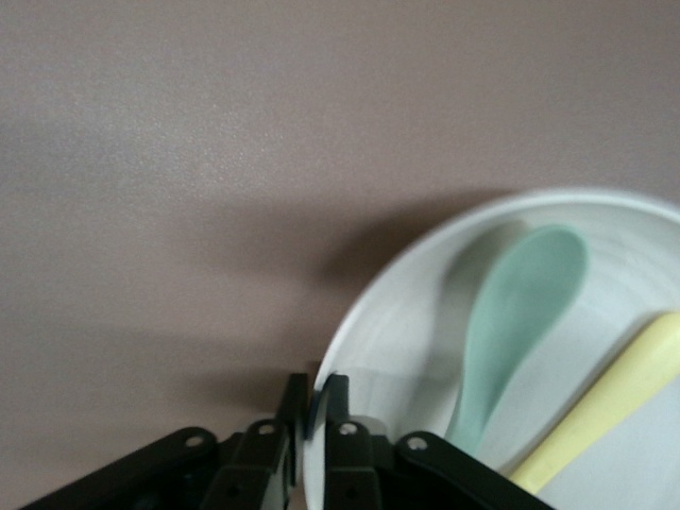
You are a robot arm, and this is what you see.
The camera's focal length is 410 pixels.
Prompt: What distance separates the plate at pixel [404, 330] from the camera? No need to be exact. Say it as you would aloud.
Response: seven inches

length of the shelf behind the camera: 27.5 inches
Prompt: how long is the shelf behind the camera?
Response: 27.5 inches

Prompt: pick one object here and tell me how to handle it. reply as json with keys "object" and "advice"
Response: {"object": "white dish", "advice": "grip the rim firmly but gently and keep it level so the things inside don't slide out"}

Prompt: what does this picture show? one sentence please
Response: a black gripper at the rim of a white dish that holds a pale green spoon and a yellow utensil.

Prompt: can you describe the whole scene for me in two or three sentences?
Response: a white round dish sits on a plain greyish-brown surface, partly cut off at the right and bottom of the view. a pale green spoon and a yellow utensil, only partly in view, lie in it. black gripper fingers are at the dish's left rim, and soft shadows fall on the surface.

